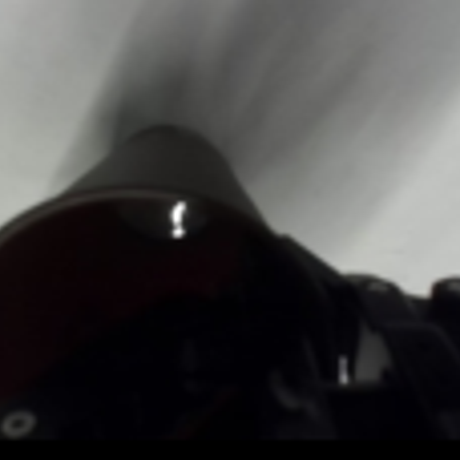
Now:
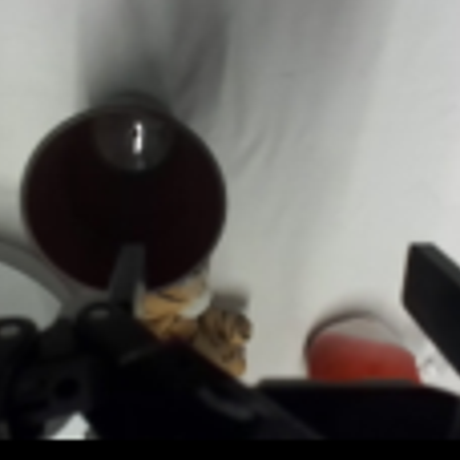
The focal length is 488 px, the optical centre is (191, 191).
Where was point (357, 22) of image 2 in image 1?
[346, 123]
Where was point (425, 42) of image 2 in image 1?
[415, 183]
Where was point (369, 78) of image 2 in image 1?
[331, 200]
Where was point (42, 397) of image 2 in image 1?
on the gripper
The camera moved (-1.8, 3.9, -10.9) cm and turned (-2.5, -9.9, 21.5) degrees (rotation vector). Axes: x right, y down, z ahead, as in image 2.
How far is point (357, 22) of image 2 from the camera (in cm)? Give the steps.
Same point in image 1: (346, 123)
Lens distortion: small
Corrected for the turn = (346, 123) rotated by (2.5, 9.9, -21.5) degrees = (401, 23)
Disparity in x = 401 - 357 = 44 px
Pixels from centre = 401 - 191 = 210 px
Depth = (focal length * move right - pixels from centre * move ahead) / disparity = (488 * (-1.8) - 210 * (-10.9)) / 44 = (-878.4 - (-2289)) / 44 = 1410.6 / 44 = 32.1 cm
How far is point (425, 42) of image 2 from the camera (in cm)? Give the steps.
Same point in image 1: (415, 183)
Lens distortion: small
Corrected for the turn = (415, 183) rotated by (2.5, 9.9, -21.5) degrees = (501, 53)
Disparity in x = 501 - 425 = 76 px
Pixels from centre = 501 - 191 = 310 px
Depth = (focal length * move right - pixels from centre * move ahead) / disparity = (488 * (-1.8) - 310 * (-10.9)) / 76 = (-878.4 - (-3379)) / 76 = 2500.6 / 76 = 32.9 cm
